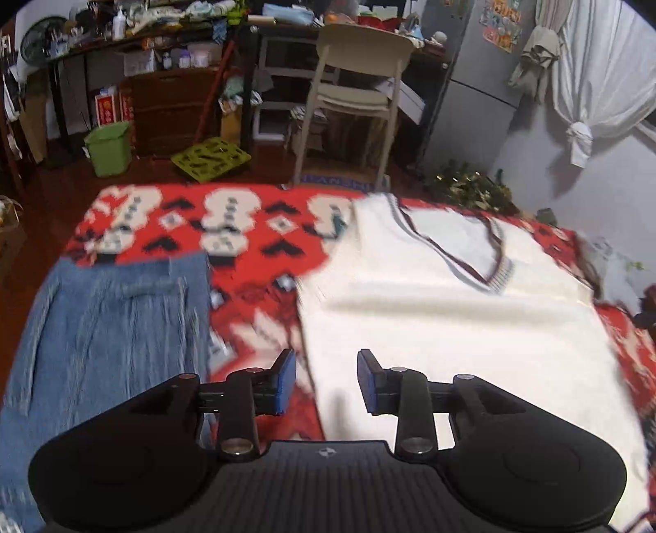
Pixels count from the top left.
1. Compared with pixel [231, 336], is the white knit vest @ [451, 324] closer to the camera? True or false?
false
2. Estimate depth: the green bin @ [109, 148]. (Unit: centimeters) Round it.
109 cm
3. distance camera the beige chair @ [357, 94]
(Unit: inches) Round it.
44 in
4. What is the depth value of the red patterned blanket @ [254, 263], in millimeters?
294 mm
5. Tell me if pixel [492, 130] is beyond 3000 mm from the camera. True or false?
false
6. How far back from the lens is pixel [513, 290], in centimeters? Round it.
31 cm
